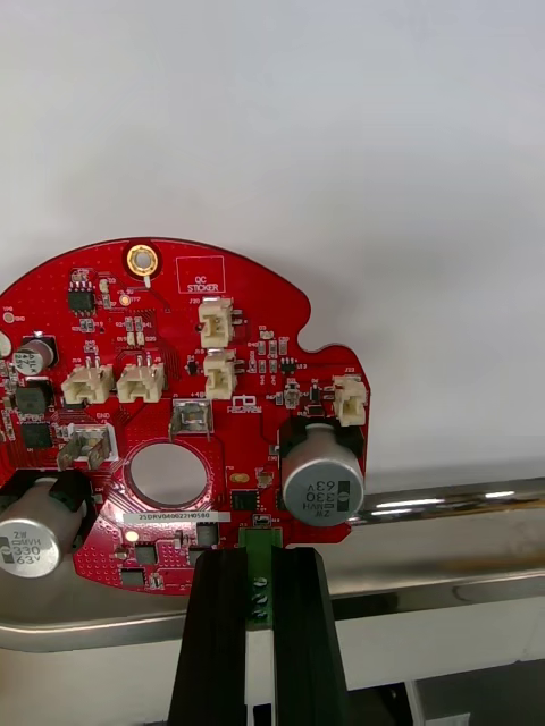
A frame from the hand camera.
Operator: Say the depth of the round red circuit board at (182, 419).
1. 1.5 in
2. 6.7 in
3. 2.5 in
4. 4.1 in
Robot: 4.
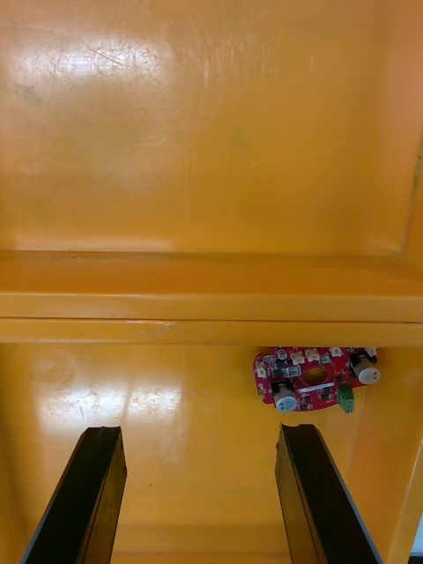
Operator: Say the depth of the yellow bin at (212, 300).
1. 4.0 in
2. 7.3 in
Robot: 2.
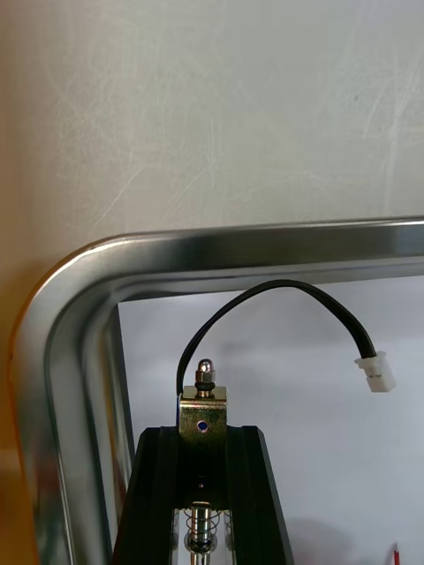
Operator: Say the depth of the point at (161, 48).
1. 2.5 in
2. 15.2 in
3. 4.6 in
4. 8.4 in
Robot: 3.
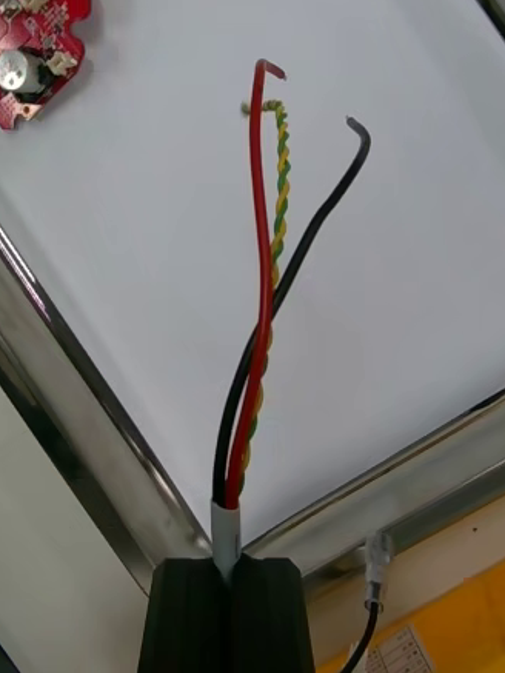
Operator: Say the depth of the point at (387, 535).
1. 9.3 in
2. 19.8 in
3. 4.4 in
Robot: 1.
